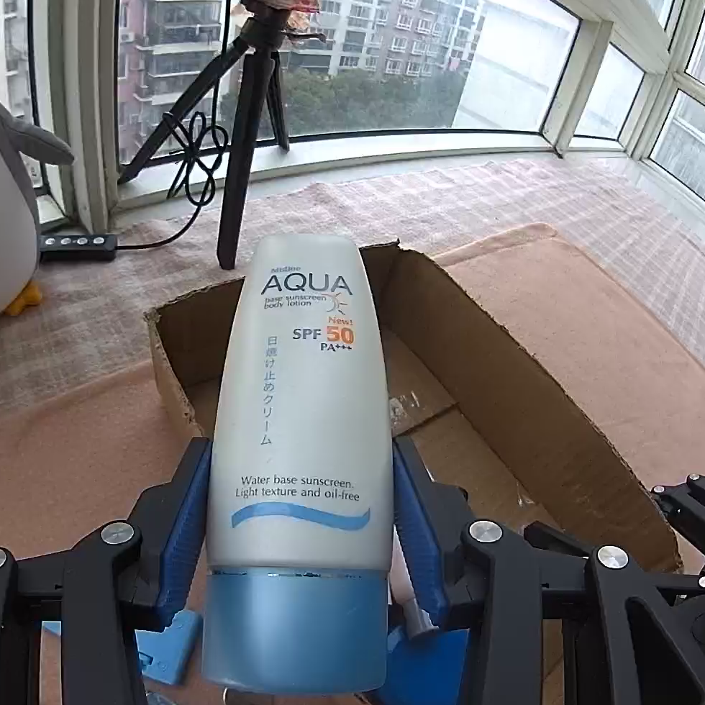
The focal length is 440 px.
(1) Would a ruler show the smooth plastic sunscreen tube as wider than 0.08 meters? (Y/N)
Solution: N
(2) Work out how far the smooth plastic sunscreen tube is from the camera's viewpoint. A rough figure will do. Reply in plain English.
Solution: 0.10 meters, roughly.
